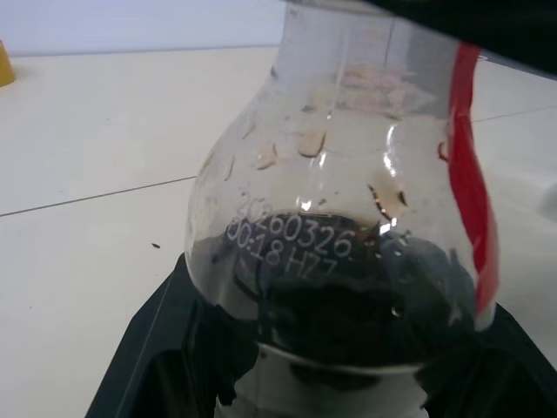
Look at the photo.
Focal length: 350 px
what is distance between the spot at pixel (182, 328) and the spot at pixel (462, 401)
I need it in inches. 2 in
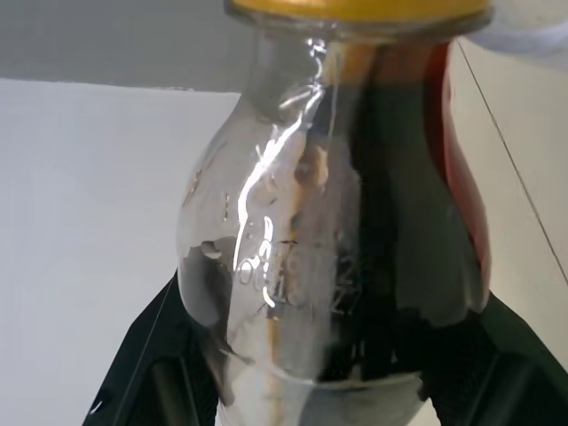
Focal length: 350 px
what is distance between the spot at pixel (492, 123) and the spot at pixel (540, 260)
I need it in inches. 4 in
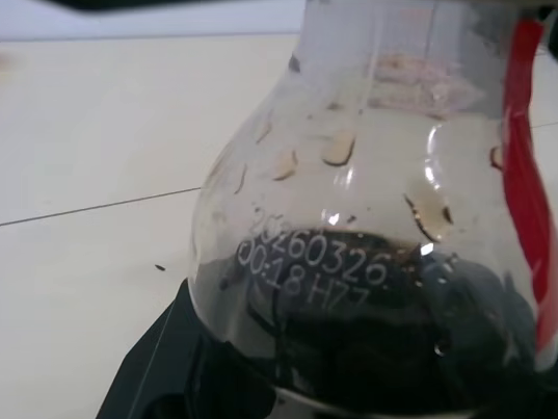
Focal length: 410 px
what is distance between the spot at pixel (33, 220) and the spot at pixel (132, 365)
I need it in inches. 8 in
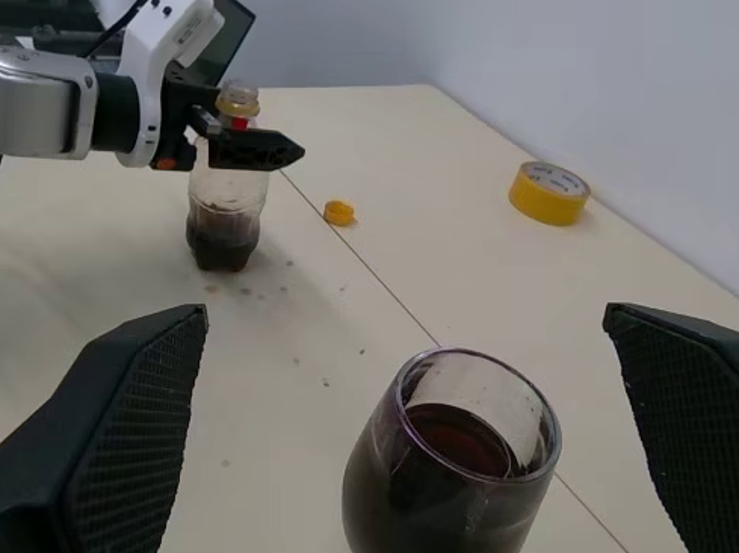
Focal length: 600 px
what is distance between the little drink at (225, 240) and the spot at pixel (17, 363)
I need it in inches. 7 in
